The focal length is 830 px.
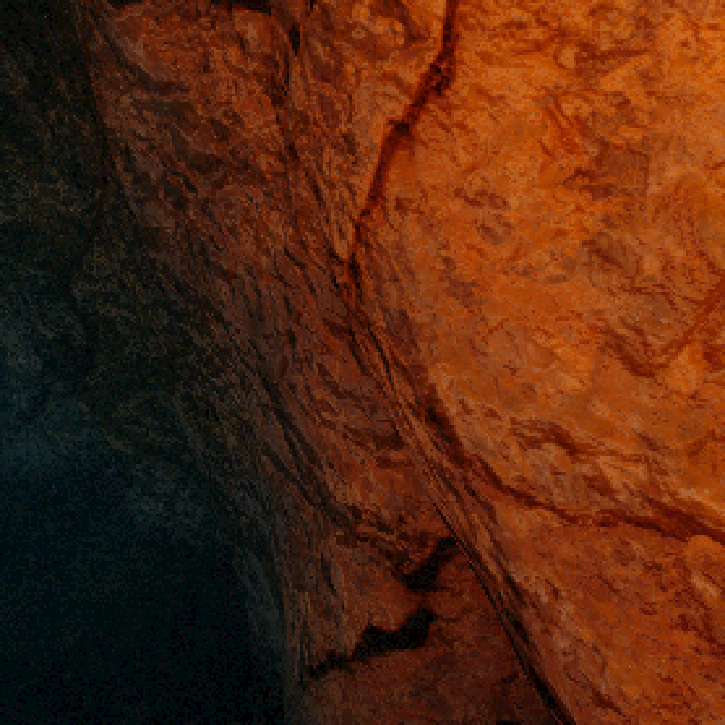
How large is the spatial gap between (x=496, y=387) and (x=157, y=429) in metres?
3.54

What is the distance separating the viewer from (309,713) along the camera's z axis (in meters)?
3.24

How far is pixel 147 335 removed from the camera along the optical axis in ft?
14.6

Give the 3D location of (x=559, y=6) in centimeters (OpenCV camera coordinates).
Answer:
(38, -71, 165)

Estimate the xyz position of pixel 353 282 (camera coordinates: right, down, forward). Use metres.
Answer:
(-0.04, -0.24, 2.38)

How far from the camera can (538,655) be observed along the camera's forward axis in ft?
7.39

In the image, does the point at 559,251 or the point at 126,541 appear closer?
the point at 559,251

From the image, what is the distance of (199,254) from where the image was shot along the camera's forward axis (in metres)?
3.29

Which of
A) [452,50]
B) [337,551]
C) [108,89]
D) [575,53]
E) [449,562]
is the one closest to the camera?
[575,53]

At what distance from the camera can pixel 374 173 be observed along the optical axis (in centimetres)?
212

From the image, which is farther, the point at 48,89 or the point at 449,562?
the point at 48,89

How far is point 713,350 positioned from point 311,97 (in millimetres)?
1152

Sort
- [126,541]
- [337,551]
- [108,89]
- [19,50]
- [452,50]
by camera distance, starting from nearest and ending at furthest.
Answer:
[452,50]
[337,551]
[108,89]
[19,50]
[126,541]

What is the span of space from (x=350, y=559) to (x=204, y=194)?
138 centimetres

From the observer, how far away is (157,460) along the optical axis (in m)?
5.37

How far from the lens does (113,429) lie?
17.7 feet

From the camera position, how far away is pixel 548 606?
215cm

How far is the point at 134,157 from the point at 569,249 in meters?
2.17

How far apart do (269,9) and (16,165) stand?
254cm

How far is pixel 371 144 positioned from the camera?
2.09 m

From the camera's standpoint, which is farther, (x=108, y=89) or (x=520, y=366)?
(x=108, y=89)

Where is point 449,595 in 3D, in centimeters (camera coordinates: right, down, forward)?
(23, 67, 273)

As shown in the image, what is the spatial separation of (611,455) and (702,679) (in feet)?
1.53
